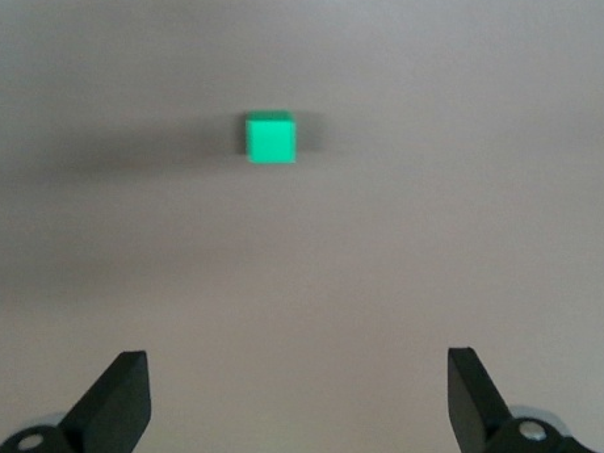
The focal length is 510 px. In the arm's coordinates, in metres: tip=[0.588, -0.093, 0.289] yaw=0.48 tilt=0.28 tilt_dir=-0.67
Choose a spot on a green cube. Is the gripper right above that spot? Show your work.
Green cube: at (272, 133)
Going straight down, the gripper lands at: (277, 126)
Error right in the picture ≈ -0.004 m
Error up in the picture ≈ -0.006 m
Picture right, in the arm's axes = (cos(yaw), sin(yaw)) = (cos(0.48), sin(0.48)) = (0.887, 0.462)
Picture up, in the arm's axes = (-sin(yaw), cos(yaw)) = (-0.462, 0.887)
Move = error right × picture right + error up × picture up = -0.004 × (0.887, 0.462) + (-0.006) × (-0.462, 0.887) = (-0.001, -0.007) m
Goal = tip + move = (0.588, -0.093) + (-0.001, -0.007) = (0.587, -0.100) m
Length of the move = √((-0.001)² + (-0.007)²) = 0.007 m
Lined up (within 0.02 m)? 0.007 < 0.02, so yes
